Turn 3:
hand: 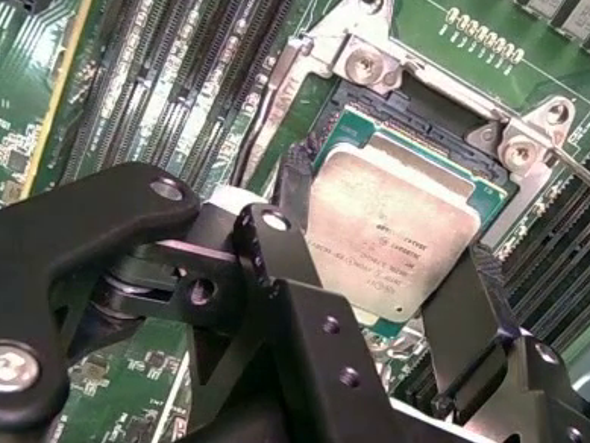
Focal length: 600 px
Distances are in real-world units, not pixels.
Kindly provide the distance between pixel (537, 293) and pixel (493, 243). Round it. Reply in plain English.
~1 inch
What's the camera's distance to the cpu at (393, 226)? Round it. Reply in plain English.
It's about 6 inches away.
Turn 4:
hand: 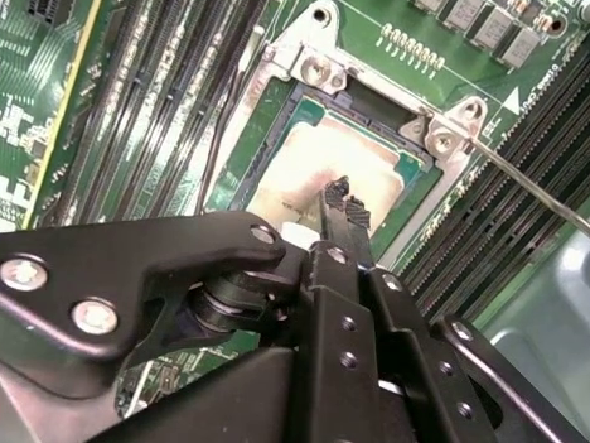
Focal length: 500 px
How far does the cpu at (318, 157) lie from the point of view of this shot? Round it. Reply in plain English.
It's about 6 inches away.
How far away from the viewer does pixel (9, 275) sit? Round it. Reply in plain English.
3 inches, roughly.
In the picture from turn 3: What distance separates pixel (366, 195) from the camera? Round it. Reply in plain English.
Roughly 6 inches.
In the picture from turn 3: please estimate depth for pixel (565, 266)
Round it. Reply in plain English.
Close to 7 inches.
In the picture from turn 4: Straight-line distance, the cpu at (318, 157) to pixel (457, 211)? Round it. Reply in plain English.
About 2 inches.
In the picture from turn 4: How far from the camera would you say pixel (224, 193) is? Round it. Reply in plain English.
About 7 inches.
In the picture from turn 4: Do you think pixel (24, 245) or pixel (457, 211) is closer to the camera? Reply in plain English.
Pixel (24, 245), I think.
